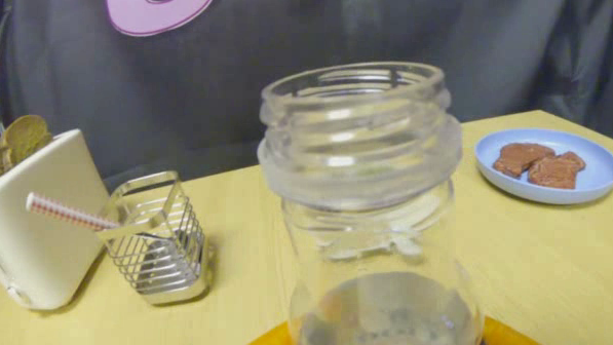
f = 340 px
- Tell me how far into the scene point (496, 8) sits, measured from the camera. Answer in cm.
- 59.3 centimetres
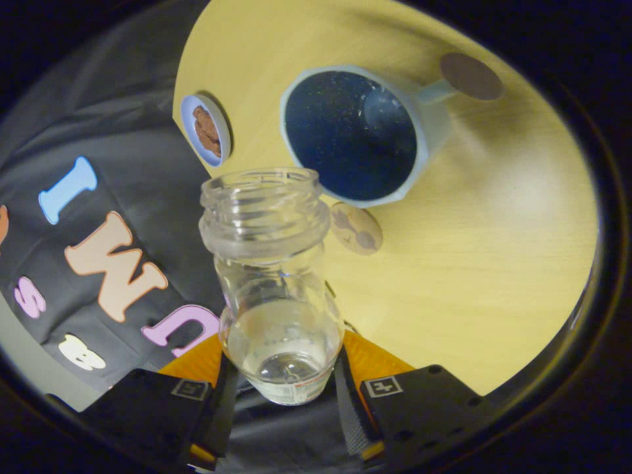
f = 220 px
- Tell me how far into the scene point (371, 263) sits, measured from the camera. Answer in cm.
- 29.3 centimetres
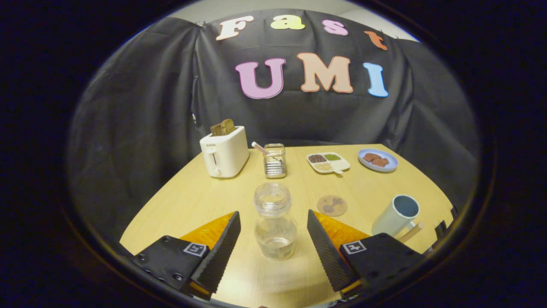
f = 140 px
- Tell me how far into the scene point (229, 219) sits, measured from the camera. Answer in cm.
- 12.1 centimetres
